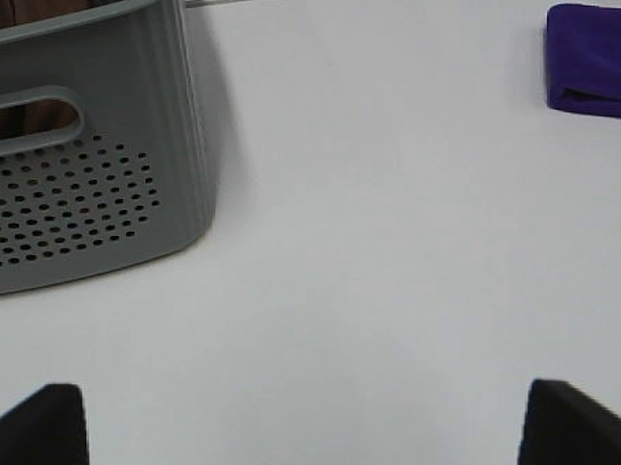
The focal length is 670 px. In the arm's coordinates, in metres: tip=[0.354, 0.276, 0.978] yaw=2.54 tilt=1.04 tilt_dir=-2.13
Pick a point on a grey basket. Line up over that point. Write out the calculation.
Grey basket: at (47, 185)
Where the gripper would land: below the image
Offset right in the image ~ -0.146 m
Offset up in the image ~ 0.211 m
Image right, in the arm's axes = (cos(yaw), sin(yaw)) = (cos(2.54), sin(2.54)) = (-0.824, 0.566)
Image up, in the arm's axes = (-sin(yaw), cos(yaw)) = (-0.566, -0.824)
Move = offset right * image right + offset up * image up = -0.146 * (-0.824, 0.566) + 0.211 * (-0.566, -0.824) = (0.001, -0.256) m
New position = tip + move = (0.354, 0.276) + (0.001, -0.256) = (0.355, 0.020) m
Distance to move = sqrt(0.001**2 + (-0.256)**2) = 0.256 m
Lined up before the move (within 0.02 m)? 0.256 >= 0.02, so no
